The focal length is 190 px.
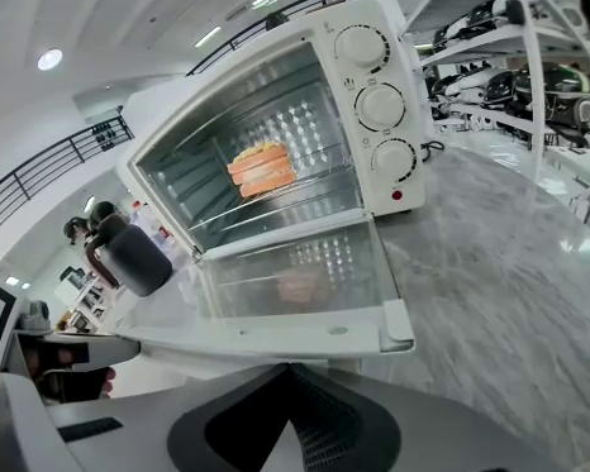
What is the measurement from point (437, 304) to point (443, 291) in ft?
0.054

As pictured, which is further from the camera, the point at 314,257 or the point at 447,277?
the point at 314,257

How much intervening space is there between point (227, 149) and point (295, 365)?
1.724 feet

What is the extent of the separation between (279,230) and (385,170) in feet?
0.592

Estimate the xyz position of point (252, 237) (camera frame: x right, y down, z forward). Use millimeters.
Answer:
(-75, 1, 332)

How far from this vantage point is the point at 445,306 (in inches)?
5.34

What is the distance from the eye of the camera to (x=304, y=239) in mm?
302

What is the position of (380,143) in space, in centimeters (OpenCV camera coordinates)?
(9.5, -10.6, 20.0)

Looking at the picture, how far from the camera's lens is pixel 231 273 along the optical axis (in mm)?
311

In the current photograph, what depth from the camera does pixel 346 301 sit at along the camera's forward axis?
0.178 metres

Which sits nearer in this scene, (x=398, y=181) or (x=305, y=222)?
(x=398, y=181)

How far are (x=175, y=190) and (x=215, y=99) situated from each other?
0.195 meters

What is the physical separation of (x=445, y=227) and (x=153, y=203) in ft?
1.499

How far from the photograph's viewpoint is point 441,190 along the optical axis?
0.288 m

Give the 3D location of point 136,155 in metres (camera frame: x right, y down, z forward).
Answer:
(-0.253, -0.141, 0.250)

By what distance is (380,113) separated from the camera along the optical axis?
17.5 centimetres

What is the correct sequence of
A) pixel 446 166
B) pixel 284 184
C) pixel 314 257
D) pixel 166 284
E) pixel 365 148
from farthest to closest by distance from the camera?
pixel 166 284 > pixel 446 166 > pixel 284 184 > pixel 314 257 > pixel 365 148

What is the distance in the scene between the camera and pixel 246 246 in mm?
334

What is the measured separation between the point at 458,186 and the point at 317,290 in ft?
1.022

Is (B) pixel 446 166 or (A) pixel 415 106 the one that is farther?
(B) pixel 446 166

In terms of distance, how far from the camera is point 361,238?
0.837 feet

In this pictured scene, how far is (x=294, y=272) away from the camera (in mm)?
250

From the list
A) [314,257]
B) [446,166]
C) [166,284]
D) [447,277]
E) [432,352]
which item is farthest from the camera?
[166,284]
